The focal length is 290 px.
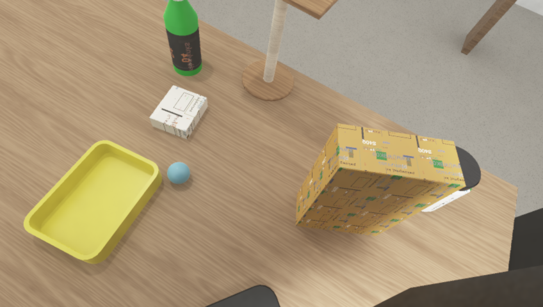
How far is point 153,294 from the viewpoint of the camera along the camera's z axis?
415 millimetres

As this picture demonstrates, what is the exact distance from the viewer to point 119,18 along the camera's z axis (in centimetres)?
67.5

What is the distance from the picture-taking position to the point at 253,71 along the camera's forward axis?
641 mm

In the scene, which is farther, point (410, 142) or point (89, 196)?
point (89, 196)

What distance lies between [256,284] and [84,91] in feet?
1.577

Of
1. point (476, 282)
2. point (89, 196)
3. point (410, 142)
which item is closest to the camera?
point (476, 282)

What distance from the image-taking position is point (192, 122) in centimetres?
53.6

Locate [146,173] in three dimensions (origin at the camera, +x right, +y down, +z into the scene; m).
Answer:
(-0.212, 0.034, 0.498)

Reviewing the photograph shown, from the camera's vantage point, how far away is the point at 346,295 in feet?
1.475

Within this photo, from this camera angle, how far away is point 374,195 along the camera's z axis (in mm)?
356

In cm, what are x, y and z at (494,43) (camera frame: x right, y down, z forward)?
(162.3, -80.1, 213.9)

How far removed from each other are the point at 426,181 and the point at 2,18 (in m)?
0.865

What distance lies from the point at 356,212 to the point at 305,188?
84mm

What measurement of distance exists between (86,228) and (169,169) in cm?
14.7

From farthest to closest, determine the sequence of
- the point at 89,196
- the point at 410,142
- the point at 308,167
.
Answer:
the point at 308,167 → the point at 89,196 → the point at 410,142

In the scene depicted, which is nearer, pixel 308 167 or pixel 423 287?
pixel 423 287

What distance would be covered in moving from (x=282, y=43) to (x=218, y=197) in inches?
60.60

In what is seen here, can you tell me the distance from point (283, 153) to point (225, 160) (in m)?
0.111

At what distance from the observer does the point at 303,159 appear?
55.8 centimetres

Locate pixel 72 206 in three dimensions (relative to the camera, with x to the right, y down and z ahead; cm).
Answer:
(-30.9, 8.2, 45.6)

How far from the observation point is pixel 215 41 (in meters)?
0.681

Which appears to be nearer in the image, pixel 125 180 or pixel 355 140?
pixel 355 140

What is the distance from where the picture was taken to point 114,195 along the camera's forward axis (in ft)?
1.552
